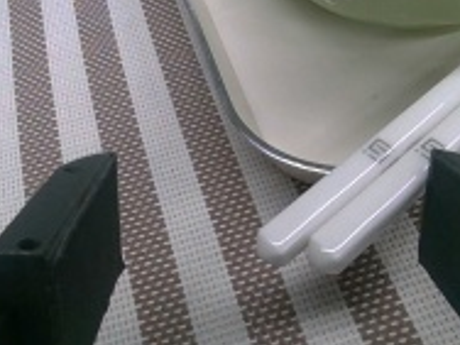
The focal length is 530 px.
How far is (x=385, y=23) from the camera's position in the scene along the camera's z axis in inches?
5.63

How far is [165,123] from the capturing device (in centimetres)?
15.1

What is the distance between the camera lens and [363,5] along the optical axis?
0.450 ft

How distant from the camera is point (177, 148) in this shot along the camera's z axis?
146 mm

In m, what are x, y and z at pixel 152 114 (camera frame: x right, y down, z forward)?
(-0.022, -0.017, 0.153)

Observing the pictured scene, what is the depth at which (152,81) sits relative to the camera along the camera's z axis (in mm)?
160

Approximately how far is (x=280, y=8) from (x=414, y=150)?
8.7 centimetres

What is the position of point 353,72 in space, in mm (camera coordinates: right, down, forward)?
(35, -28, 150)

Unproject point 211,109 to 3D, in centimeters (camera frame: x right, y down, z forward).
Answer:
(-0.5, -1.8, 15.2)

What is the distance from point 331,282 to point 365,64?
6.5cm

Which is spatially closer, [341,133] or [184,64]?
[341,133]

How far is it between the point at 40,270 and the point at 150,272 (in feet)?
0.200

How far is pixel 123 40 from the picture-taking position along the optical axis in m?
0.171

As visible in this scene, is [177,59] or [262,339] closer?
[262,339]

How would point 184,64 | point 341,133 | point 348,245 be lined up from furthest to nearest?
point 184,64 > point 341,133 > point 348,245

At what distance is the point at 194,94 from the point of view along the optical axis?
6.13 inches

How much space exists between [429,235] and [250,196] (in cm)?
5.2

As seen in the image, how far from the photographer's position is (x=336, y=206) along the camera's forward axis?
91 mm

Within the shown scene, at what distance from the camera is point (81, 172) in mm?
89

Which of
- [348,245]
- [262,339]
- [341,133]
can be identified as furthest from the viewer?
[341,133]

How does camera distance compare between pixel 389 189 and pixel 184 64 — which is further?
pixel 184 64

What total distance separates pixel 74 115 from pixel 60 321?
96 mm

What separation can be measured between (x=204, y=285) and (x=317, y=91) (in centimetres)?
6.2
